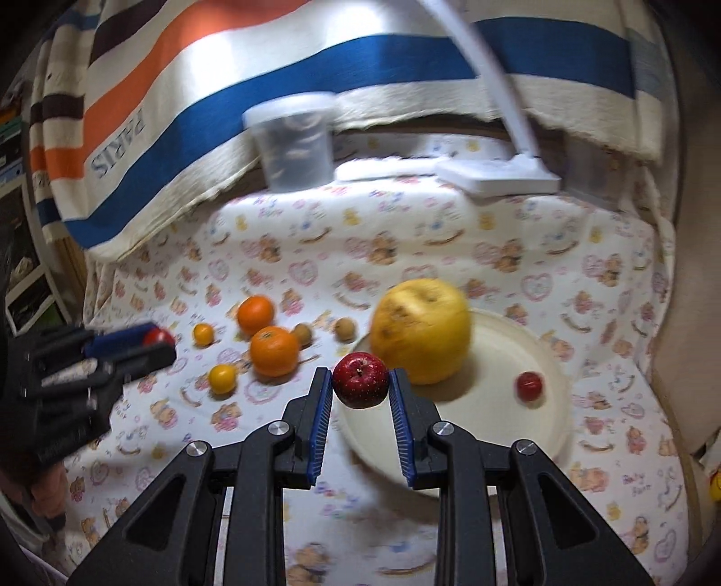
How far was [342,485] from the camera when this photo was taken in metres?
0.163

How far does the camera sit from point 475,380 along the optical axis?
22.2 cm

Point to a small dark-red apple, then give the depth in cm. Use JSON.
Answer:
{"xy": [361, 380], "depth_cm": 11.0}

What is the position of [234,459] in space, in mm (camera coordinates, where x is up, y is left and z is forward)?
(-45, 37, 65)

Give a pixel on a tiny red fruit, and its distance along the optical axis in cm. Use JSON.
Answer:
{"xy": [530, 384], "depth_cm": 18.8}

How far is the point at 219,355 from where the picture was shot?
0.283 metres

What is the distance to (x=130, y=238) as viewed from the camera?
0.932 ft

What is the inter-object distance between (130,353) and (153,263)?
344mm

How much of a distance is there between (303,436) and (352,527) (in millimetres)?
122

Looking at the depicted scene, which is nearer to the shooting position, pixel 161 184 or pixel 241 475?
pixel 241 475

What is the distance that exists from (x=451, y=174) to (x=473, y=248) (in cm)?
7.6

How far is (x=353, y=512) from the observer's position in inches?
5.71

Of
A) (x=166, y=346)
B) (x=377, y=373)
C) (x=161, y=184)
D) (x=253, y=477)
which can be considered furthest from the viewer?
(x=161, y=184)

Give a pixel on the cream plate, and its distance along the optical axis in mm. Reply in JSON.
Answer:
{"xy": [505, 406], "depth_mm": 196}

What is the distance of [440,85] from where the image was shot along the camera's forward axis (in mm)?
251

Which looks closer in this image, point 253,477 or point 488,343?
point 253,477

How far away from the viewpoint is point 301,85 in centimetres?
26.1

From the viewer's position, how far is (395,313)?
203 mm

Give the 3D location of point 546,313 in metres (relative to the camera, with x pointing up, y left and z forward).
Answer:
(-0.011, -0.205, 0.256)

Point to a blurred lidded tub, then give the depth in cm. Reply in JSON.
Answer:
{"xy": [293, 140], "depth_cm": 24.5}

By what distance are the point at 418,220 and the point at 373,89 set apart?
0.157m
